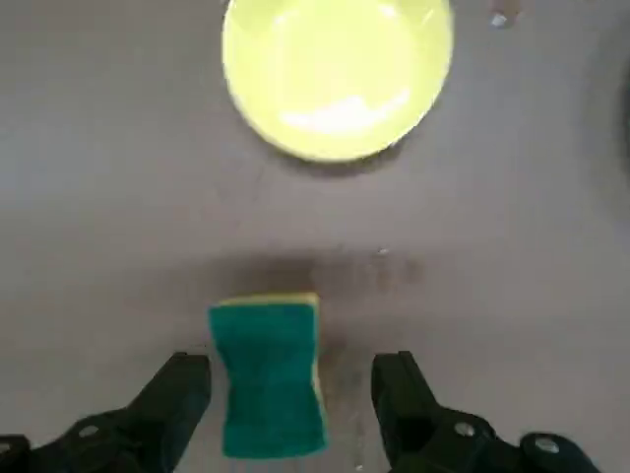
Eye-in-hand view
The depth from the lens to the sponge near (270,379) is 9.3 in.
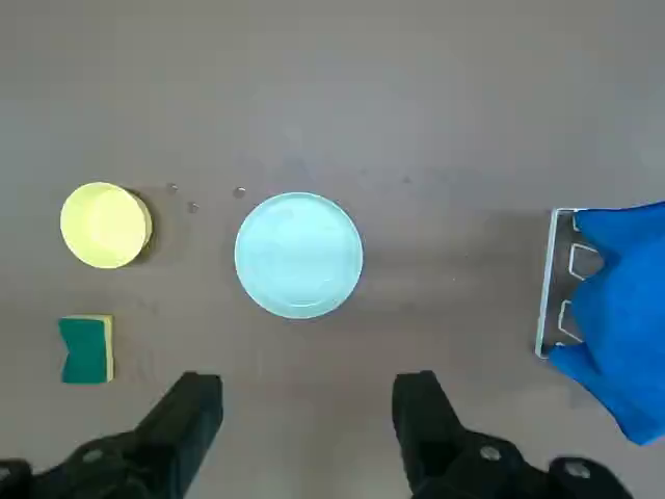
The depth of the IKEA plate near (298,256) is 23.3 in.
